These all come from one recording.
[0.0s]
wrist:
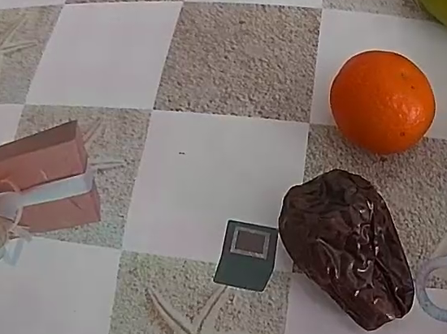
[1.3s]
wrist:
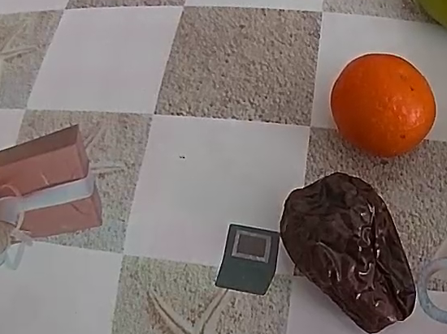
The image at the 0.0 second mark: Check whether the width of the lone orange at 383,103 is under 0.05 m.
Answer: Yes
